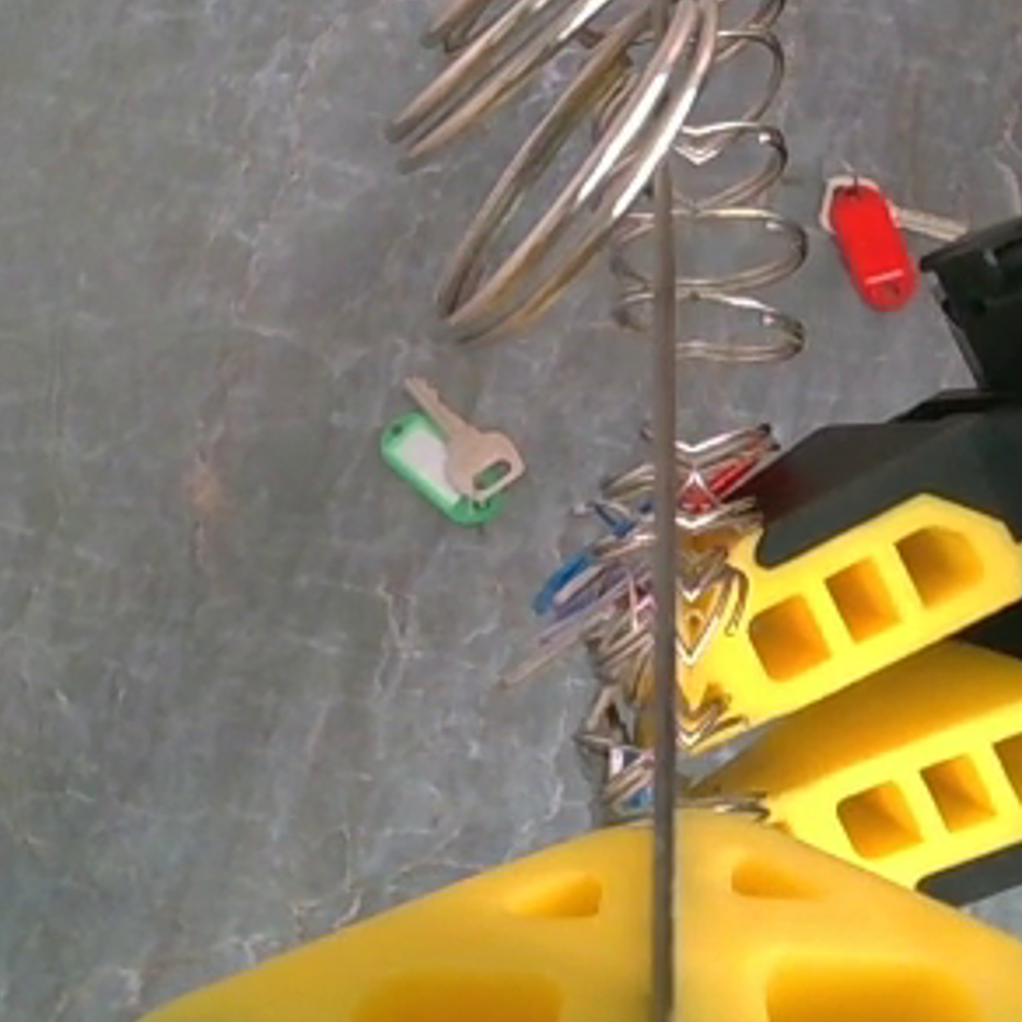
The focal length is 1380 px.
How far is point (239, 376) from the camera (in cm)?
49.2
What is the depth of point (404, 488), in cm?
47.9
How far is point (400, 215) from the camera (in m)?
0.51
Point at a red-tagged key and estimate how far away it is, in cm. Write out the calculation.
Pixel: (852, 211)
Opposite edges: (839, 180), (901, 305)
Size in pixels = √((901 - 839)² + (305 - 180)²) = 140 px
Real size ≈ 5.3 cm
Distance = focal length · real size / size in pixels = 1380 · 5.3 / 140 = 52.2 cm
